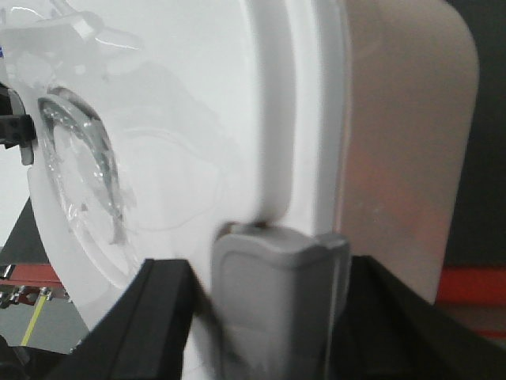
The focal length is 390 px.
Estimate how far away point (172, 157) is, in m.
0.12
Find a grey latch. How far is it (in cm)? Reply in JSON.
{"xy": [277, 301], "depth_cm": 8.0}
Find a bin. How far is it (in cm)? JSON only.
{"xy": [198, 119], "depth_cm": 10.0}
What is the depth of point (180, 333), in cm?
9.0
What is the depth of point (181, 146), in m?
0.11
